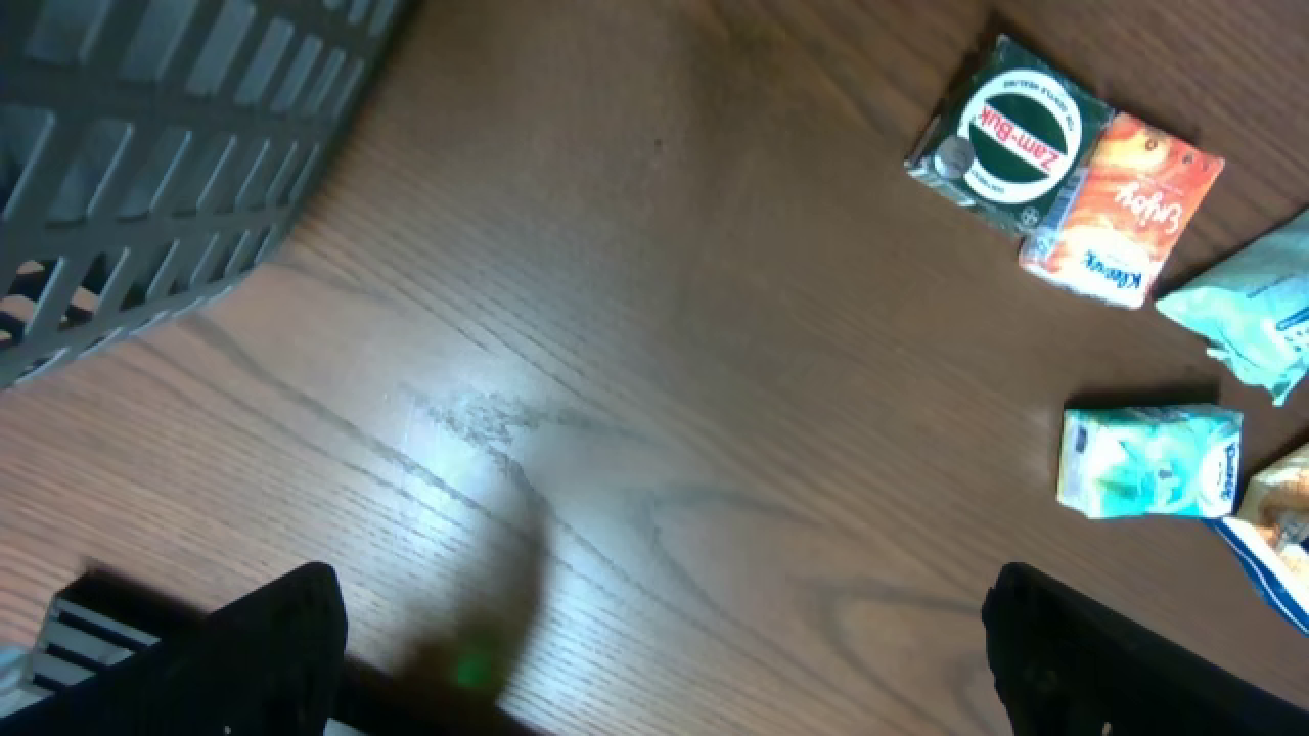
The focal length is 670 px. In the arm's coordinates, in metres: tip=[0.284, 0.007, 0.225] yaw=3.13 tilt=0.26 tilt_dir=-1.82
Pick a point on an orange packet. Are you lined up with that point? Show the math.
Orange packet: at (1097, 248)
Spot straight below the gripper: (627, 341)
Error right in the image ≈ 0.208 m
Error up in the image ≈ 0.047 m
Image right, in the arm's axes = (cos(yaw), sin(yaw)) = (cos(3.13), sin(3.13)) = (-1.000, 0.012)
Image up, in the arm's axes = (-sin(yaw), cos(yaw)) = (-0.012, -1.000)
Move = error right × image right + error up × image up = 0.208 × (-1.000, 0.012) + 0.047 × (-0.012, -1.000) = (-0.209, -0.045) m
New position = tip + move = (0.284, 0.007) + (-0.209, -0.045) = (0.075, -0.038) m
Distance to move = √((-0.209)² + (-0.045)²) = 0.214 m
Lined up (within 0.02 m)? 0.214 ≥ 0.02, so no
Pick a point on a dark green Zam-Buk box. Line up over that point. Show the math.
Dark green Zam-Buk box: at (1011, 133)
Spot straight below the gripper: (627, 341)
Error right in the image ≈ 0.166 m
Error up in the image ≈ 0.096 m
Image right, in the arm's axes = (cos(yaw), sin(yaw)) = (cos(3.13), sin(3.13)) = (-1.000, 0.012)
Image up, in the arm's axes = (-sin(yaw), cos(yaw)) = (-0.012, -1.000)
Move = error right × image right + error up × image up = 0.166 × (-1.000, 0.012) + 0.096 × (-0.012, -1.000) = (-0.167, -0.094) m
New position = tip + move = (0.284, 0.007) + (-0.167, -0.094) = (0.117, -0.087) m
Distance to move = √((-0.167)² + (-0.094)²) = 0.192 m
Lined up before moving (within 0.02 m)? 0.192 ≥ 0.02, so no
